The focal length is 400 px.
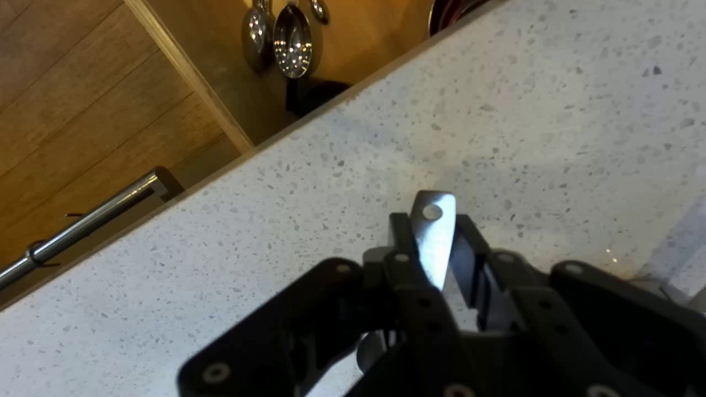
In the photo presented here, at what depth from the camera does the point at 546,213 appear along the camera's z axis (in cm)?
20.8

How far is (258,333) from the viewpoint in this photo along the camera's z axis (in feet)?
0.30

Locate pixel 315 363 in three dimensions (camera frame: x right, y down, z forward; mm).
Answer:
(-11, 43, 107)

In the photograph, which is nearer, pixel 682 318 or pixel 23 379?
pixel 682 318

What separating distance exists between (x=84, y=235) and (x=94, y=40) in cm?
106.9

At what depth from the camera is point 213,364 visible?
0.273ft

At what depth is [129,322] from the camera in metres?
0.28

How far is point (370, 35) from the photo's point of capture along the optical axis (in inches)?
12.62

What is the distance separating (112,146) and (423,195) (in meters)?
1.40

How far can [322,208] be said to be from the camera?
0.22 m

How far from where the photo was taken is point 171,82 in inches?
46.74

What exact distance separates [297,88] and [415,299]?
0.27m

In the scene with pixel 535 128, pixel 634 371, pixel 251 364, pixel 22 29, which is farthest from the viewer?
pixel 22 29

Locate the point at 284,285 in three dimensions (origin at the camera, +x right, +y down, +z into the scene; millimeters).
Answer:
(-44, 52, 248)

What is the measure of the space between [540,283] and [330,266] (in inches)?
2.41

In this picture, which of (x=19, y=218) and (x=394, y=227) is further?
(x=19, y=218)

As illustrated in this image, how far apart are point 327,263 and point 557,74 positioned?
5.25 inches

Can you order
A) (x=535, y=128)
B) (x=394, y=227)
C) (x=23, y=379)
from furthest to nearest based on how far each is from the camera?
(x=23, y=379) > (x=535, y=128) > (x=394, y=227)

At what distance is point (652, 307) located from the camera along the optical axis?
103mm

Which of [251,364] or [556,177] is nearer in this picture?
[251,364]

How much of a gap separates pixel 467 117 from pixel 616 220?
9.6 centimetres

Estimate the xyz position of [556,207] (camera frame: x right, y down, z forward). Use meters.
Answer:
(0.102, 0.003, 0.206)

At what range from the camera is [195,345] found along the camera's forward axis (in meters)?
0.28
